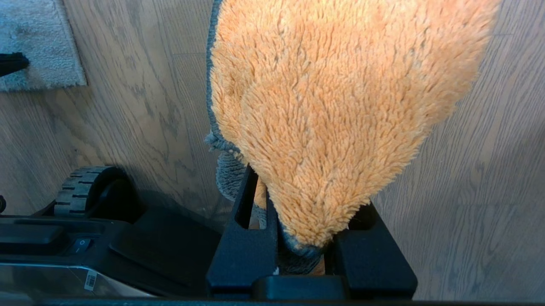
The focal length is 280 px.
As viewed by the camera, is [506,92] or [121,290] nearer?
[121,290]

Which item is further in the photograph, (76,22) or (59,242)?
(76,22)

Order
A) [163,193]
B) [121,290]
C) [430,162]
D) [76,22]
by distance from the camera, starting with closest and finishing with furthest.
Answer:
1. [121,290]
2. [76,22]
3. [430,162]
4. [163,193]

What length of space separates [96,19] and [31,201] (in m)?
0.43

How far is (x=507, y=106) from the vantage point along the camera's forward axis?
1.411ft

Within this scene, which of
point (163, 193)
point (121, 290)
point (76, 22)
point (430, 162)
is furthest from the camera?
point (163, 193)

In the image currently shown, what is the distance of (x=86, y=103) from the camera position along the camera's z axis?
0.47 m

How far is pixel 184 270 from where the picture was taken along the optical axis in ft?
1.23

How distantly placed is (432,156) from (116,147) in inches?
22.67

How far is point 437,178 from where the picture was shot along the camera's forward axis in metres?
0.50

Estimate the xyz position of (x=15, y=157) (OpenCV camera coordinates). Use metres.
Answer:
(-0.499, 0.012, 0.530)

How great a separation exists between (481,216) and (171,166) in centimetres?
61.5

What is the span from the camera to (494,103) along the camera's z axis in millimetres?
429

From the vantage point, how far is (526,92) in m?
0.42

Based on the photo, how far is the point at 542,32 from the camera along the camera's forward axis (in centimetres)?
38.0

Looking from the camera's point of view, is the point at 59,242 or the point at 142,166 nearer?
the point at 59,242

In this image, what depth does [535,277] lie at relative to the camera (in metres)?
0.60

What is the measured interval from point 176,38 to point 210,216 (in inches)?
13.61

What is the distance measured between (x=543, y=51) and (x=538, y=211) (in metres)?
0.32

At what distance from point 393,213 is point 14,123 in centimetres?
73.2

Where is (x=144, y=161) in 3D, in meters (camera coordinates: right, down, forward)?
(-0.242, 0.017, 0.521)

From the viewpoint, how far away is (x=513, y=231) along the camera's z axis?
1.783ft

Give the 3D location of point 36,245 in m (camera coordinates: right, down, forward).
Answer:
(-0.283, 0.113, 0.327)
